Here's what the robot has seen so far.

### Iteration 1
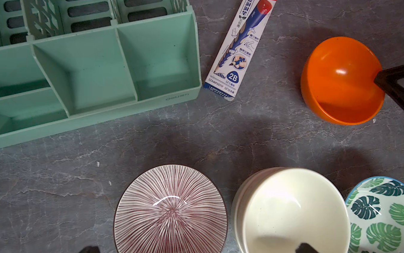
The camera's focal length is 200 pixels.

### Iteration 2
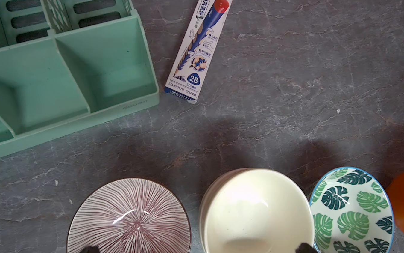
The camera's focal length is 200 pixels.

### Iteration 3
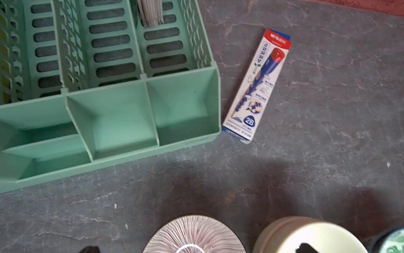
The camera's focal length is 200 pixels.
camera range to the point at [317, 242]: 21.5 cm
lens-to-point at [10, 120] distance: 21.6 cm
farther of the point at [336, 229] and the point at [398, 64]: the point at [398, 64]
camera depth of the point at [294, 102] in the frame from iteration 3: 33.9 cm
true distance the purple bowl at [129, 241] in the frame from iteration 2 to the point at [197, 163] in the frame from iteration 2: 12.3 cm
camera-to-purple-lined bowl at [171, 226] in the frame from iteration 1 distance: 23.6 cm
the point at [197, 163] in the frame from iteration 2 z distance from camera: 28.1 cm
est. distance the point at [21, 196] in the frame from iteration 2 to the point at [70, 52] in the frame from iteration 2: 17.5 cm
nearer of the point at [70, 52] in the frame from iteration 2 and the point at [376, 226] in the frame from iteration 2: the point at [70, 52] in the frame from iteration 2
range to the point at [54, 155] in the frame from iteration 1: 25.8 cm
